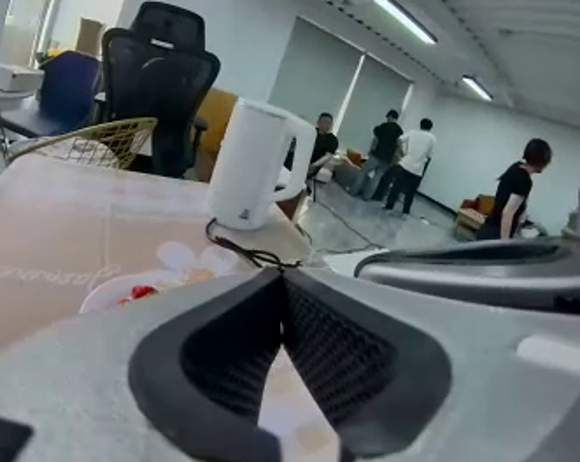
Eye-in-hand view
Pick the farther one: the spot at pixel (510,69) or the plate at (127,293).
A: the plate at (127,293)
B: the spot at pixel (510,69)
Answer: B: the spot at pixel (510,69)
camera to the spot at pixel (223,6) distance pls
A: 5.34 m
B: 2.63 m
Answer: B: 2.63 m
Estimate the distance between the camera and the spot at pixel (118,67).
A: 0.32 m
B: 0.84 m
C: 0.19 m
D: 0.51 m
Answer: B: 0.84 m
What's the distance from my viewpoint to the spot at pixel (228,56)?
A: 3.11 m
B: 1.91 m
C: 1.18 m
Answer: A: 3.11 m
